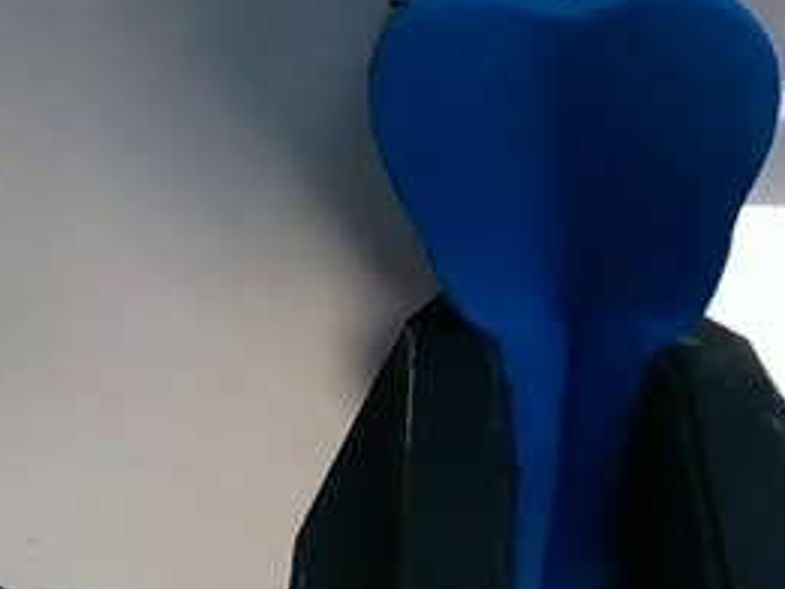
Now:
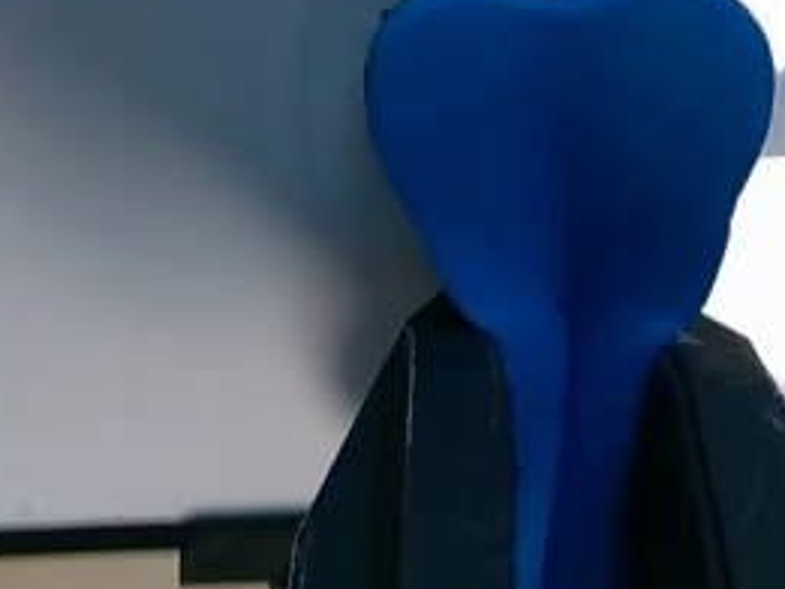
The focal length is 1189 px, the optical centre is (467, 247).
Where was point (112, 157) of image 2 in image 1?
hidden
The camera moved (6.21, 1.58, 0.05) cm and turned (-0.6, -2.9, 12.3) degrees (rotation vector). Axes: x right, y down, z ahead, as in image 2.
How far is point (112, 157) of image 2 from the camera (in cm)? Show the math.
In image 1: hidden, so can't triangulate
Depth ≈ 13.6 cm
